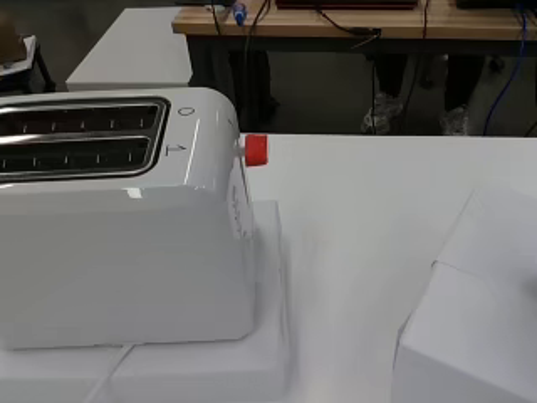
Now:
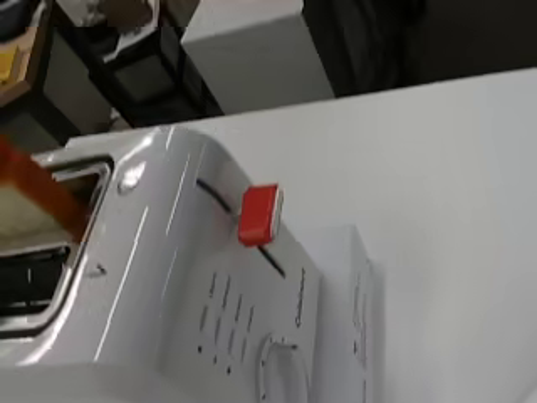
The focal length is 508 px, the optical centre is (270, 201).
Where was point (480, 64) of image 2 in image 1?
hidden
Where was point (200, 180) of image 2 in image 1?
[229, 120]
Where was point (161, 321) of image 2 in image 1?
[221, 179]
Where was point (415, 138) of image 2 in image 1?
[308, 162]
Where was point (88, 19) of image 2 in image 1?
out of view
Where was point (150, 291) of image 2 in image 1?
[214, 162]
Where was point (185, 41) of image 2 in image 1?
[69, 82]
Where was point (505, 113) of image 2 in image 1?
[366, 155]
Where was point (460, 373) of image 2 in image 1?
[341, 297]
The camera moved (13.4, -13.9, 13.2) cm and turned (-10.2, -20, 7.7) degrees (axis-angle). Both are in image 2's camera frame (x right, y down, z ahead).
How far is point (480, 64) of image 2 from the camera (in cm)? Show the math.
In image 1: hidden, so can't triangulate
Depth by eye ≈ 160.5 cm
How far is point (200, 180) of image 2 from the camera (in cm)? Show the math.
In image 1: (229, 120)
Lens distortion: small
Without the rotation = (229, 120) rotated by (10.2, 20, -7.7) degrees = (394, 13)
Parallax in x = 394 - 200 = 194 px
Pixels from centre = 394 - 270 = 124 px
Depth = (focal length * move right - pixels from centre * move ahead) / parallax = (508 * 13.4 - 124 * 13.2) / 194 = (6807.2 - 1636.8) / 194 = 5170.4 / 194 = 26.7 cm
